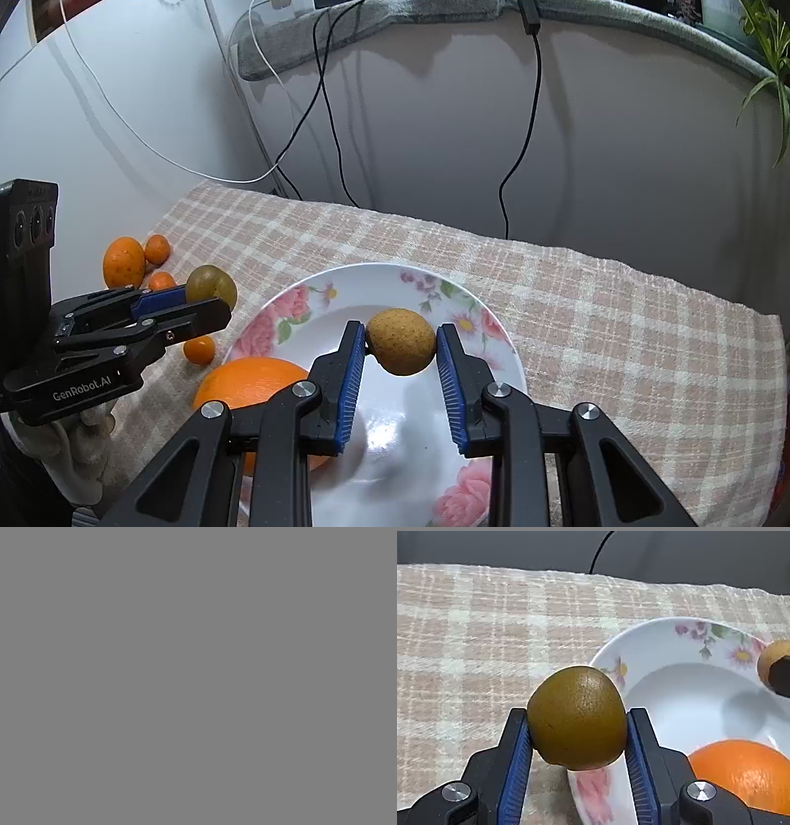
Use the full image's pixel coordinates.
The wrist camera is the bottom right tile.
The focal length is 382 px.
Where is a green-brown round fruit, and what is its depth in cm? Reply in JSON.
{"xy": [577, 718], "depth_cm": 10.5}
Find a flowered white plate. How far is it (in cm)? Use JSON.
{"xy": [648, 656], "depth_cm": 20.9}
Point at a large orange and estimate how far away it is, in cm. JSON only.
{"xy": [750, 777], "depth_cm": 11.3}
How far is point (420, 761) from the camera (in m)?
0.159
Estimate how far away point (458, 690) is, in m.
0.191
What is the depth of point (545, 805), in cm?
16.2
